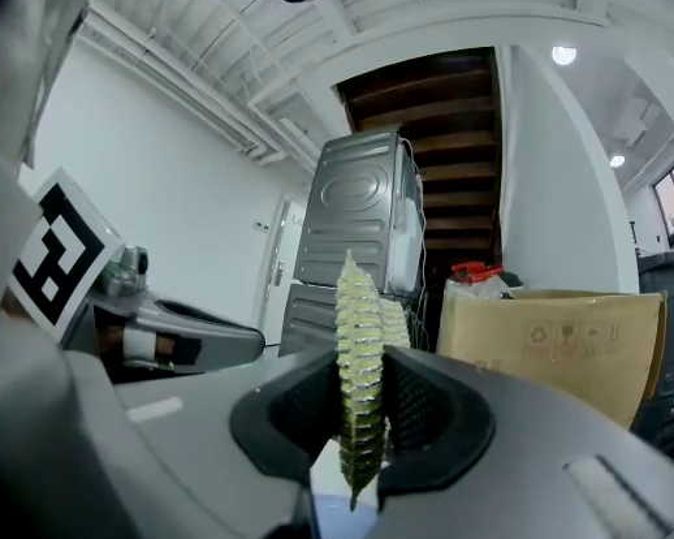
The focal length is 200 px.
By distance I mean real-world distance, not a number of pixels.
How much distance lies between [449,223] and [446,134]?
87.4 centimetres

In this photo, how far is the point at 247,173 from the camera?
215.8cm

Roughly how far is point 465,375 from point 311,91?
1911 mm

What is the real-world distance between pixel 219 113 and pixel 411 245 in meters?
2.079

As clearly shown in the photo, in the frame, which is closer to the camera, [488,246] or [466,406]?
[466,406]

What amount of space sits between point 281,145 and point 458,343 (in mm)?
2381

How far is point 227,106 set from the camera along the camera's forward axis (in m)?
1.352

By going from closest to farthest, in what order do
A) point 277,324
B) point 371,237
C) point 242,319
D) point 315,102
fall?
point 371,237
point 315,102
point 242,319
point 277,324

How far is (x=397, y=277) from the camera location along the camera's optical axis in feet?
2.399

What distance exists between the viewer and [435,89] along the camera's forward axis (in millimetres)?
999

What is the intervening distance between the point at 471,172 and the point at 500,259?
1.119 meters

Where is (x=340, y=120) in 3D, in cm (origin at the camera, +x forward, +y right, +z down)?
(151.2, -1.1, -135.0)

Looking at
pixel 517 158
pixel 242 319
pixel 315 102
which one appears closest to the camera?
pixel 517 158

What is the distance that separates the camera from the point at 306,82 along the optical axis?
1.163m

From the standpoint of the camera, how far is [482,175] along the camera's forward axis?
49.12 inches

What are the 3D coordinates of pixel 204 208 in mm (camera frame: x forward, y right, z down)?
(1824, -1375, -587)

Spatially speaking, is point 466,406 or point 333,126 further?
point 333,126

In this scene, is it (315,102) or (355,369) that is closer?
(355,369)

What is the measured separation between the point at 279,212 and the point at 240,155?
0.882 metres

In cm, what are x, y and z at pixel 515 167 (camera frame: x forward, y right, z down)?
(107.9, 144.5, -82.6)

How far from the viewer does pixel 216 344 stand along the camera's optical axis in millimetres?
120

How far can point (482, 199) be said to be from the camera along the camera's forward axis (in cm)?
142.4

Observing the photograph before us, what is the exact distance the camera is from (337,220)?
0.871 m
